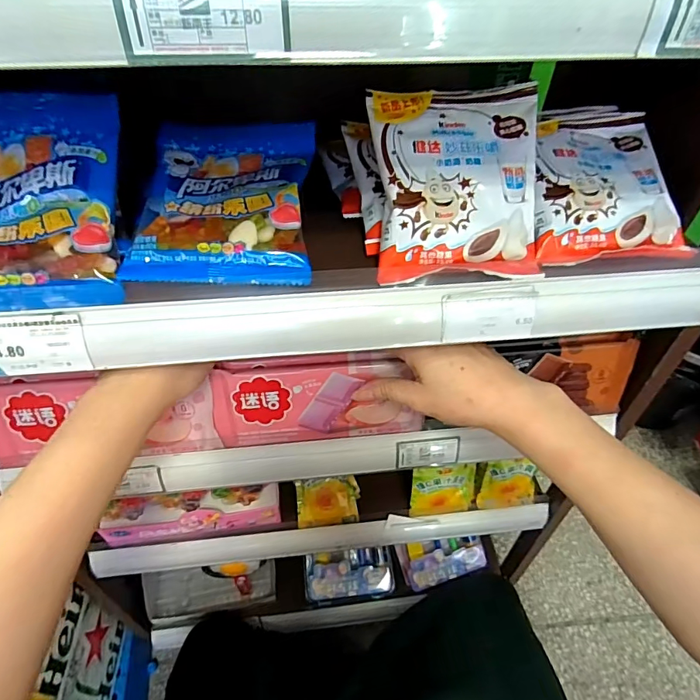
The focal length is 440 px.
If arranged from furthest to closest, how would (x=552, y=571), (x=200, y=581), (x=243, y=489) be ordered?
(x=552, y=571), (x=200, y=581), (x=243, y=489)

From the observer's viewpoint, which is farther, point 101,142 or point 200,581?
point 200,581

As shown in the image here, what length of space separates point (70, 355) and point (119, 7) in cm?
20.0

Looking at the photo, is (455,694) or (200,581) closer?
(455,694)

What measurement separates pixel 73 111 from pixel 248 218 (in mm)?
134

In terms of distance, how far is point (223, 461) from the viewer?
1.391ft

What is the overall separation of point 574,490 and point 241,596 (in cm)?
61.6

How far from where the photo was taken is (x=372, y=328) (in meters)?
0.306

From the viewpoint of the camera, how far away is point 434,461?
1.435 feet

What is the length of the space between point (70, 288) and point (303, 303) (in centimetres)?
14.9

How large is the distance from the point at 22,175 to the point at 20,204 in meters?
0.019

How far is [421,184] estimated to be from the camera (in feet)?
0.954

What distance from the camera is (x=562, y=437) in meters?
0.287

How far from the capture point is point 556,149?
1.088 feet

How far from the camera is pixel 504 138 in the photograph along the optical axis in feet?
0.985

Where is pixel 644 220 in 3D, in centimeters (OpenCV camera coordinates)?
(20.7, -9.1, 31.6)

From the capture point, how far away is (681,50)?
19.6cm

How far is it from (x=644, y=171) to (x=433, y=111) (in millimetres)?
167

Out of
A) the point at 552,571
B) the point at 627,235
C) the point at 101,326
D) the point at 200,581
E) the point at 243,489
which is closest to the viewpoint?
the point at 101,326

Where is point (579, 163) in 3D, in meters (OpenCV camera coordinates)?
(0.167, -0.136, 0.328)

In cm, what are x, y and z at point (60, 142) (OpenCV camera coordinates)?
(-19.1, -13.6, 28.9)

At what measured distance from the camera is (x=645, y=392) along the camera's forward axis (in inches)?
16.39

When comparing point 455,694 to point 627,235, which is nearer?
point 627,235
